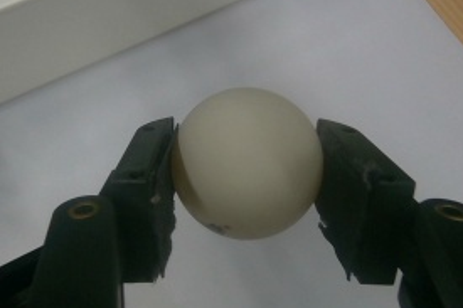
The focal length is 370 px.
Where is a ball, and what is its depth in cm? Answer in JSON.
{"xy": [244, 162], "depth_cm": 8.6}
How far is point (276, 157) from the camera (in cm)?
8.7
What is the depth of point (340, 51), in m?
0.287
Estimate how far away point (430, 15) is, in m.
0.309
